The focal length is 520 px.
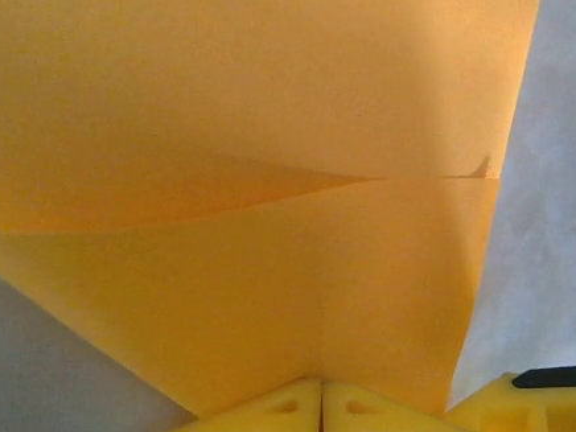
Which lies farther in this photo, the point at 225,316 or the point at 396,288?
the point at 396,288

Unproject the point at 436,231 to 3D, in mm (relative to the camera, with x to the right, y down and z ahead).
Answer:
(29, 3, 101)

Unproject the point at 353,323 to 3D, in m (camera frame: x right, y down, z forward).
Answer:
(0.012, 0.019, 0.094)

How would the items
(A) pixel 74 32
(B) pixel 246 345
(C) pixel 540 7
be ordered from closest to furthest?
(A) pixel 74 32 → (B) pixel 246 345 → (C) pixel 540 7

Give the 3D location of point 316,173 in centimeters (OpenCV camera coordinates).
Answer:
(0.5, -0.7, 8.2)

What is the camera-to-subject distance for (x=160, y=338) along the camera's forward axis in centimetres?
7.3

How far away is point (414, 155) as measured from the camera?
92 millimetres

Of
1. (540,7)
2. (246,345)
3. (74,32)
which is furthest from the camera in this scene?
(540,7)

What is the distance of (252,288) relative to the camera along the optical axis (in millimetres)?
79

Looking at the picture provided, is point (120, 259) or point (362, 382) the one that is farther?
point (362, 382)

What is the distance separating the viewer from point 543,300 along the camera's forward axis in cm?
13.4

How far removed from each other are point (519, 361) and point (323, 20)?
0.351ft

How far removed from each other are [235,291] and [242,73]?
31mm

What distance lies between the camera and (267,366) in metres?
0.085

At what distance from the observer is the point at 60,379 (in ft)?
0.221

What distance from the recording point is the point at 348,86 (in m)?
0.081

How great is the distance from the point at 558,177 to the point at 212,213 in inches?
3.63

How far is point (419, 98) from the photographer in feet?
0.295

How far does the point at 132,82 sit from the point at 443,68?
5.5 cm

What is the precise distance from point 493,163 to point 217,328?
0.220 ft

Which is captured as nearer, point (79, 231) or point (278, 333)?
point (79, 231)

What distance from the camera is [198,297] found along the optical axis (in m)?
0.075

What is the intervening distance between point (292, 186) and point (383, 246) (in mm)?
23
